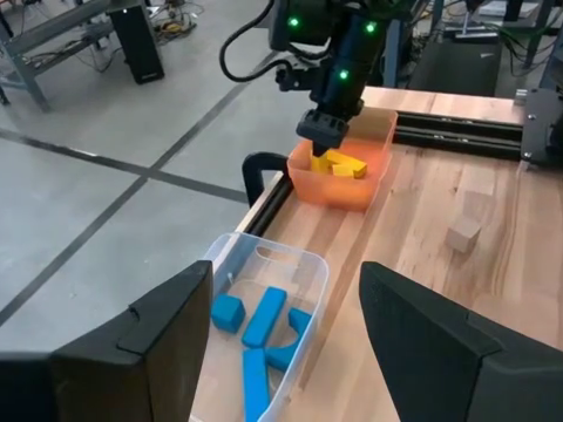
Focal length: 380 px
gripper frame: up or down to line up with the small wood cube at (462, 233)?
You'd move down.
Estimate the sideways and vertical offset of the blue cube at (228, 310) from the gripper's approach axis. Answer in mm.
Shift 45 millimetres left and 194 millimetres down.
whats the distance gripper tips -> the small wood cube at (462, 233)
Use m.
0.425 metres away.
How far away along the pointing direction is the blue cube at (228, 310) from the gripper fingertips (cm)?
About 27.2 centimetres along the axis.
